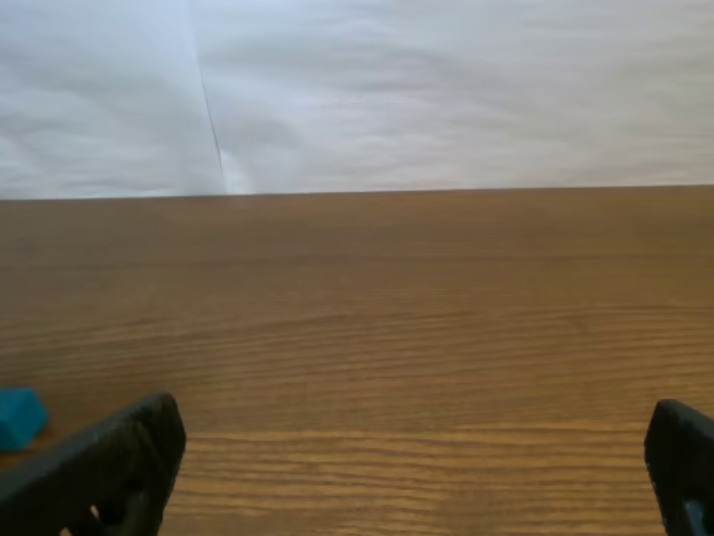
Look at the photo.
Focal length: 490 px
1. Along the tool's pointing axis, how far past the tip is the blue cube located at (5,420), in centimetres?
13.7 cm.
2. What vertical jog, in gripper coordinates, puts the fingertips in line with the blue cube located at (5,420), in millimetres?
Down 142 mm.
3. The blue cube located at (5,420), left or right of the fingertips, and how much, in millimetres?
Left 248 mm.
